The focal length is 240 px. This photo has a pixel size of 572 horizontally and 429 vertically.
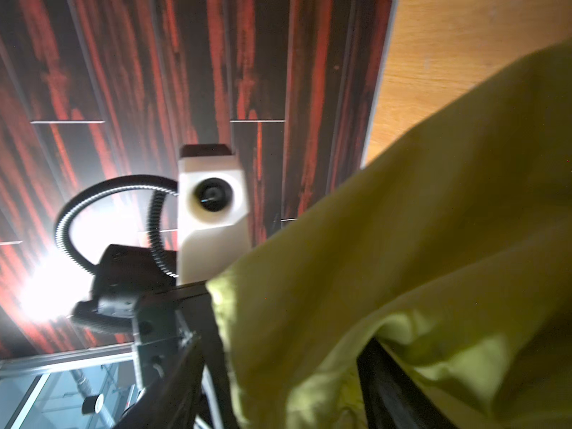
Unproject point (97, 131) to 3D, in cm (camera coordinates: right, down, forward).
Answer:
(-34.7, -14.4, 42.4)

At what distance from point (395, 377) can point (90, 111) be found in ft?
1.81

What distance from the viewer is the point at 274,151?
525 mm

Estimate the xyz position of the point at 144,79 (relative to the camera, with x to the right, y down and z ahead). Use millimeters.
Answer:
(-247, -220, 405)

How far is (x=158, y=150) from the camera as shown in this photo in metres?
0.46

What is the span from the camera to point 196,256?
0.14m

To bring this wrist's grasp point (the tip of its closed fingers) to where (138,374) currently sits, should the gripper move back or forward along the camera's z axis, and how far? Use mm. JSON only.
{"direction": "forward", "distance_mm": 43}

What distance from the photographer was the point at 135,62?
39.1cm

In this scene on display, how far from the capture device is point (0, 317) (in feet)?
1.85

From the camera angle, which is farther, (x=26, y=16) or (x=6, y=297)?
(x=6, y=297)

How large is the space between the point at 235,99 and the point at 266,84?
0.216 feet

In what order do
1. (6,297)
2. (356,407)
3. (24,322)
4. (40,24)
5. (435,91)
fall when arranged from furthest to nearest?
(24,322) → (6,297) → (40,24) → (435,91) → (356,407)

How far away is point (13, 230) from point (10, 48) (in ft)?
1.08

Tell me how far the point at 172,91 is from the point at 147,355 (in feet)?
1.40

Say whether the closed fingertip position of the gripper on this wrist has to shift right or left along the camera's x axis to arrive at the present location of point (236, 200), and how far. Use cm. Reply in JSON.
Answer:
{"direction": "left", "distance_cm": 2.2}

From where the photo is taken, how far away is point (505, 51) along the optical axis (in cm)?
24.0

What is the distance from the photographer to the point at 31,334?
0.61m

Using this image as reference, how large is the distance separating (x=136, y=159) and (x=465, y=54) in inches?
21.26

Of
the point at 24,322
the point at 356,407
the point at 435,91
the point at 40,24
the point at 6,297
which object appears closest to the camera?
the point at 356,407

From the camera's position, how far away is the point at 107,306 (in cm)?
18.1

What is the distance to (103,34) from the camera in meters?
0.36

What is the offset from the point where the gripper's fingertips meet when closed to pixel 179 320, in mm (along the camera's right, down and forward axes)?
(-53, 4, 33)

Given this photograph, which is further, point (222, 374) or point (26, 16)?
point (26, 16)

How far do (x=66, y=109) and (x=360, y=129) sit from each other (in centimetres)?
56.9

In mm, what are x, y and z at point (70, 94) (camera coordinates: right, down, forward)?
(-367, -191, 390)

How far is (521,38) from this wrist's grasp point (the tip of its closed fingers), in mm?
328

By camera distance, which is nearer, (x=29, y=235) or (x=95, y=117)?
(x=95, y=117)
